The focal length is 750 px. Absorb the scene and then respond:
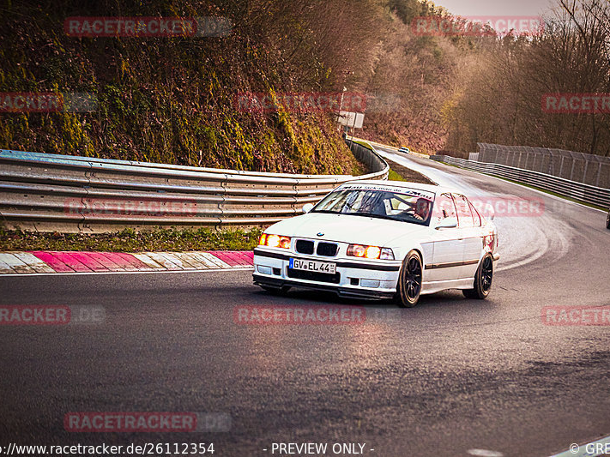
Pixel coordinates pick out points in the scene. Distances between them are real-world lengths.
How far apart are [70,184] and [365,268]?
4.91 metres

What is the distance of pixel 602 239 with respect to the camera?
81.2ft

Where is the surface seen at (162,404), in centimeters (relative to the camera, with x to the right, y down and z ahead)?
(-86, 106, 454)

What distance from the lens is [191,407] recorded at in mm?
4525

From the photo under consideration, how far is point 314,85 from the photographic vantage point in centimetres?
3159

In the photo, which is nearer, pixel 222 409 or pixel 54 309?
pixel 222 409

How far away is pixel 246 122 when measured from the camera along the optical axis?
2036cm

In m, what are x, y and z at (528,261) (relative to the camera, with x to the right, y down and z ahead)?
(5.14, 0.77, 17.15)

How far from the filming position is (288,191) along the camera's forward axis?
15.7 meters

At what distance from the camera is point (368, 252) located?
8473 mm

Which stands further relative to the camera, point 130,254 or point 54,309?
point 130,254

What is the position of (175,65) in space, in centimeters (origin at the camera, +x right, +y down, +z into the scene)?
(-312, -393, 1812)

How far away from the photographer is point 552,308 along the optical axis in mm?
10409

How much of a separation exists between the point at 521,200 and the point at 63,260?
3320 cm

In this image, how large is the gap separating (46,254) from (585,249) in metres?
16.2

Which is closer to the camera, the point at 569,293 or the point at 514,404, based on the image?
the point at 514,404

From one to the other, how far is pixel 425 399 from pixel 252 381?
121 cm

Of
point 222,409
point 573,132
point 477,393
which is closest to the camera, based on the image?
point 222,409

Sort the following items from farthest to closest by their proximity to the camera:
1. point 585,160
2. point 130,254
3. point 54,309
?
point 585,160, point 130,254, point 54,309

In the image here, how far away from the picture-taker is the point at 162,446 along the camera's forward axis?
3916 millimetres

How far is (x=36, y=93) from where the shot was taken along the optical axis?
13.6 metres

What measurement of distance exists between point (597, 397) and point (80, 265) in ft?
20.9

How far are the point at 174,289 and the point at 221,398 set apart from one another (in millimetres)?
4156
